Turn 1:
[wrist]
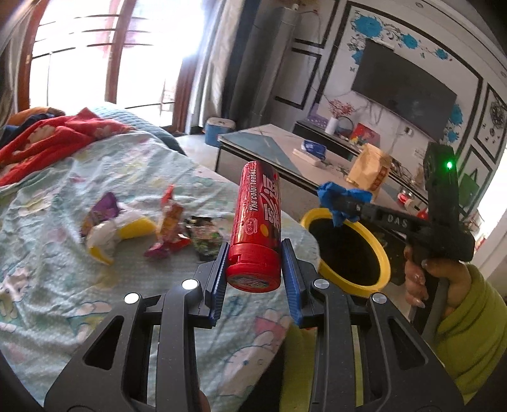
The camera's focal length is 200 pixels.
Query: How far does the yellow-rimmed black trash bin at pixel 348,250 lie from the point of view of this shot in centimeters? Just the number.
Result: 53.6
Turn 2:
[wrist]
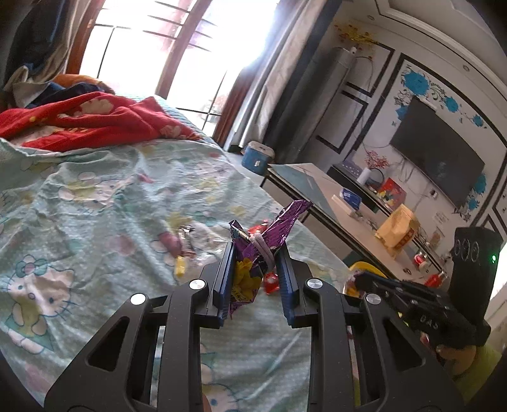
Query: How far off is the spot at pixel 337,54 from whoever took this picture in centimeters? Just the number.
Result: 170.1
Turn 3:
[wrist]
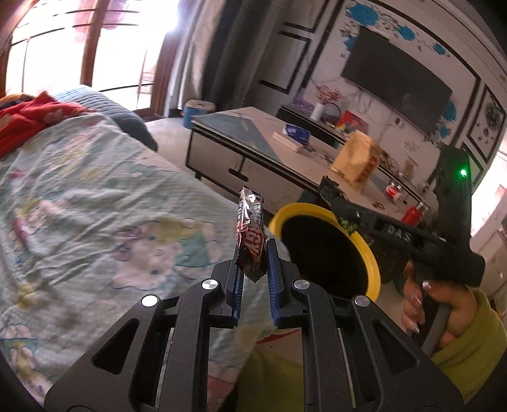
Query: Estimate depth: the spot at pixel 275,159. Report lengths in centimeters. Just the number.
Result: 79.5
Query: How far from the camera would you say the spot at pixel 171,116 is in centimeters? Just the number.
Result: 184.4
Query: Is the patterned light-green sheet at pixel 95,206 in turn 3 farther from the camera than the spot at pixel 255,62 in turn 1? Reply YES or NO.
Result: NO
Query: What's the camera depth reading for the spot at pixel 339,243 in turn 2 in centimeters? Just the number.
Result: 87.4
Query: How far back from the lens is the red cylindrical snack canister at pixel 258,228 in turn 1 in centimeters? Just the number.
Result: 11.4
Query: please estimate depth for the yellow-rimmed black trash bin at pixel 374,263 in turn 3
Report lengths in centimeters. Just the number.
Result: 37.3
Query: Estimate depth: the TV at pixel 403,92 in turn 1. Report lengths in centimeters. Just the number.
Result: 145.0
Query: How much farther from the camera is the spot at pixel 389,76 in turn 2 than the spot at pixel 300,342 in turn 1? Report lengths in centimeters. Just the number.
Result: 143.2
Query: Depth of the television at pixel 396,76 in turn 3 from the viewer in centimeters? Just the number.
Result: 135.2
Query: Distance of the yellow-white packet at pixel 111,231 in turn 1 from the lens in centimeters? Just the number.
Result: 18.4
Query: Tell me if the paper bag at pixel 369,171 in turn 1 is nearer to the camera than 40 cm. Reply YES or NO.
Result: NO
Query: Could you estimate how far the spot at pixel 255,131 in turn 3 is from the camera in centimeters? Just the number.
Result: 96.9
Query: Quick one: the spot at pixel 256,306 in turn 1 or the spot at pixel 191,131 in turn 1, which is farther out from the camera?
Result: spot at pixel 191,131 in turn 1
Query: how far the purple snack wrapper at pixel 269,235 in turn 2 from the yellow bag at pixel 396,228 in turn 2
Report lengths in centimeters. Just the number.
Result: 105.7
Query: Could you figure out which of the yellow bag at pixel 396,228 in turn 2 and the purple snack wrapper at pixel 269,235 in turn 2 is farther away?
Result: yellow bag
